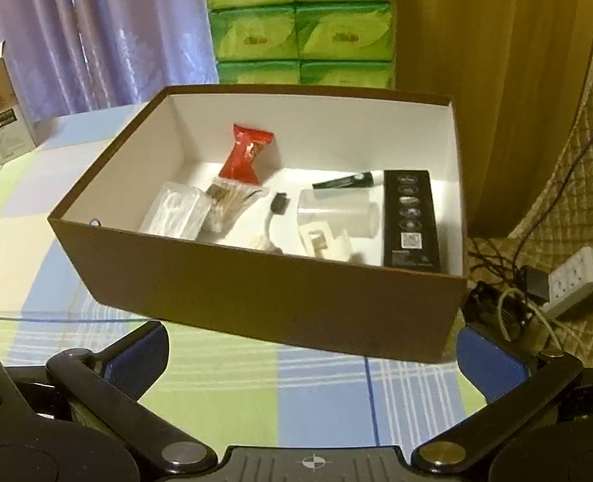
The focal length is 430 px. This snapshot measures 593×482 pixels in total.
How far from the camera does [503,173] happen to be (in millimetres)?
884

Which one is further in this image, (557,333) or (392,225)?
(557,333)

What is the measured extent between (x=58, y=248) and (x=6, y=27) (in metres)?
1.405

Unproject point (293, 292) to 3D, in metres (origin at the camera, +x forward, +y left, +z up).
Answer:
(0.321, 0.002, -0.038)

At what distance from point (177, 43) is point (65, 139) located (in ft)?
3.127

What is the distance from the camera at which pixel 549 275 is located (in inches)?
27.87

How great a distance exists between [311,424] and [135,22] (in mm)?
1522

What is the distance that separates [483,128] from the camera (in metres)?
0.804

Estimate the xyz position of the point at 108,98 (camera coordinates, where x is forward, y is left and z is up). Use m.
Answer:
(1.511, 0.719, 0.533)

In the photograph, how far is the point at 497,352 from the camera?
10.3cm

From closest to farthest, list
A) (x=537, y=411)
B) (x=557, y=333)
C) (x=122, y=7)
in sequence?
(x=537, y=411)
(x=557, y=333)
(x=122, y=7)

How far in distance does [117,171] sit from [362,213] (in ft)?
0.865

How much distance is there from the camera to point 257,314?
1.165ft

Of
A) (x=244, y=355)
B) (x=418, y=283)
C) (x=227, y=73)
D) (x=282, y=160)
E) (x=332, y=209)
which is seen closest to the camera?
(x=418, y=283)

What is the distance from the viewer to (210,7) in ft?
1.859

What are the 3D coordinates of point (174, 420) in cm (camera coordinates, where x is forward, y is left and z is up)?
(33.7, 10.2, -15.0)

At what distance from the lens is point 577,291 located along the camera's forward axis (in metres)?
0.623

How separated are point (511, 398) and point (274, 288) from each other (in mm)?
257

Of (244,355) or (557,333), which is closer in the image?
(244,355)

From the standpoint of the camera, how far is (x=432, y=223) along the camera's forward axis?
353 millimetres

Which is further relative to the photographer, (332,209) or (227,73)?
(227,73)

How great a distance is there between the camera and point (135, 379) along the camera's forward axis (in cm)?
10.6

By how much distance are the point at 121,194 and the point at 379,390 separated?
0.327 meters
